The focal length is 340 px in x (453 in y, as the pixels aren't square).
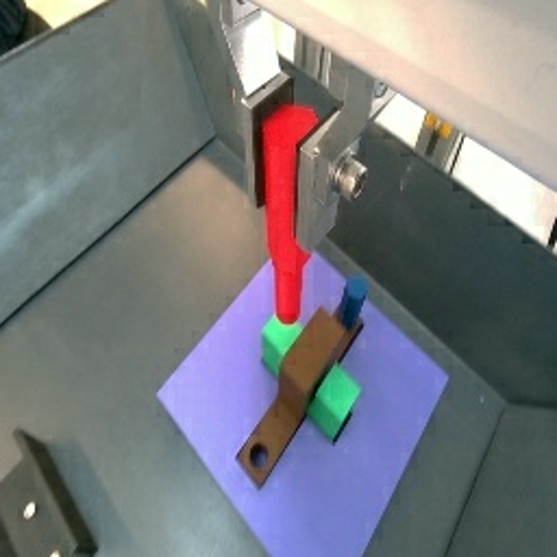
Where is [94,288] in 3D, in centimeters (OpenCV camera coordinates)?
(-25.2, 1.1, 47.9)

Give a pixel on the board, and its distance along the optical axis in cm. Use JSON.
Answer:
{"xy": [218, 392], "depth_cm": 36.7}

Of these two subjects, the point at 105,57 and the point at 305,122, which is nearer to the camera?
the point at 305,122

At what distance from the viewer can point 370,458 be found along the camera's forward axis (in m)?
0.34

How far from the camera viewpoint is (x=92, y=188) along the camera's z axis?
1.652 feet

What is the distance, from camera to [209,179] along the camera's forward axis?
0.57 metres

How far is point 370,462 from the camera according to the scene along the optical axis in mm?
341

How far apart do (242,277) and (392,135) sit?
0.790ft

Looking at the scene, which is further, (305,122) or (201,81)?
(201,81)

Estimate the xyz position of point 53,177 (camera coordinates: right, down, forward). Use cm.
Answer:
(-31.0, -10.7, 47.7)

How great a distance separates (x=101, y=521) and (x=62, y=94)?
0.42 m

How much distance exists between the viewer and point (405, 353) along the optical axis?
0.39 metres

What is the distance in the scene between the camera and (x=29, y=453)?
0.34m

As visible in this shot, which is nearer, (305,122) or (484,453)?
(305,122)

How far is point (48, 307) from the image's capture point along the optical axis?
1.528ft

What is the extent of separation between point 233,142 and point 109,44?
0.696 feet

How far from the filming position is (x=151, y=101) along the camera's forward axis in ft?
1.78

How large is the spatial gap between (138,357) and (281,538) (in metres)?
0.24
